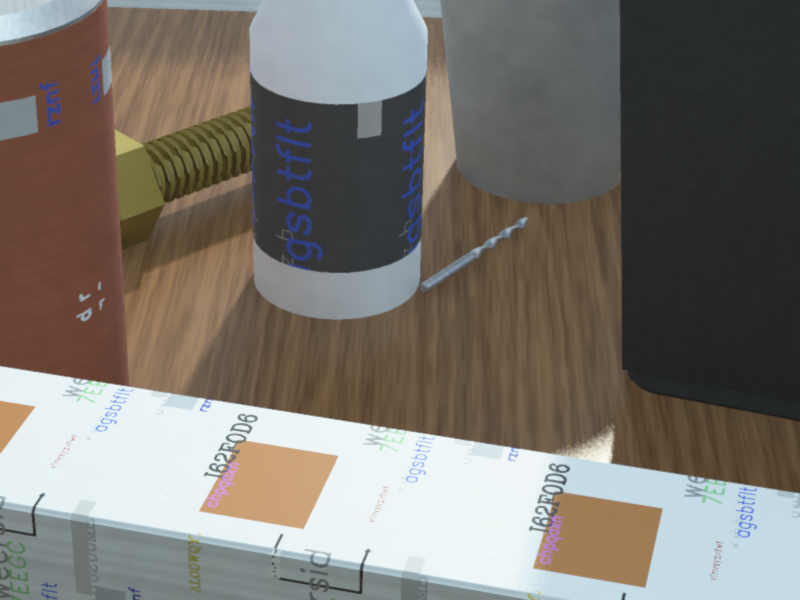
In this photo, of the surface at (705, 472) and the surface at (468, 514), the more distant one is the surface at (705, 472).
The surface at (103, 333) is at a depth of 46 centimeters.
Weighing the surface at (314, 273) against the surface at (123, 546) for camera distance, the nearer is the surface at (123, 546).
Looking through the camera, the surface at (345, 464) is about 33 centimeters away.
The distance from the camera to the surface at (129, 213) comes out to 56 centimeters.
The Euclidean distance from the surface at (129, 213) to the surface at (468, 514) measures 26 centimeters.
